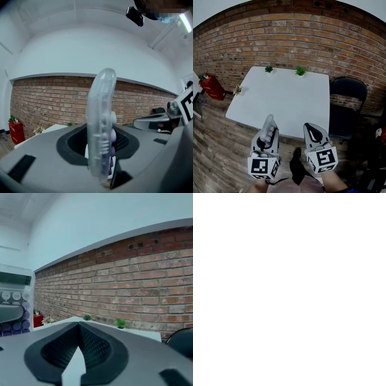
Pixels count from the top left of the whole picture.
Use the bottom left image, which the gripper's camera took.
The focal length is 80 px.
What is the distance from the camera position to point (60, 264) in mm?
1086

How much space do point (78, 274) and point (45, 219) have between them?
1361mm

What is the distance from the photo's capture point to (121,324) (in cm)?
56.3

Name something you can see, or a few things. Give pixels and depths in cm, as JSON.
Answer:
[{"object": "calculator", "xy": [12, 298], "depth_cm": 10.9}]

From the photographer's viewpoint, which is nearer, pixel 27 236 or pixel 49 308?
pixel 49 308

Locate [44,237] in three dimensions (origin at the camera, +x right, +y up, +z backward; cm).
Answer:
(-84.8, 86.6, -109.0)

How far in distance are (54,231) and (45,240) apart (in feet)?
0.812

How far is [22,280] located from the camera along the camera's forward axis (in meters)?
0.125

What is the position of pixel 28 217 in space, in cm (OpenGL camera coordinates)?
(-175.8, 198.9, -135.8)

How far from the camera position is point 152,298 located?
1.796 feet

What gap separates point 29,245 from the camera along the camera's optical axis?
63.24 inches

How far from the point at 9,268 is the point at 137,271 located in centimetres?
67.7

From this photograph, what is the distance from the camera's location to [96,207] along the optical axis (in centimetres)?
55.5

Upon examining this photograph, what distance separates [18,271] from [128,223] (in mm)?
634

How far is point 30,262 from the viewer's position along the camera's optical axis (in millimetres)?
1488

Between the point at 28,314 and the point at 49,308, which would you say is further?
the point at 49,308

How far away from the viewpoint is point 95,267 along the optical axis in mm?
783

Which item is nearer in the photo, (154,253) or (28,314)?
(28,314)
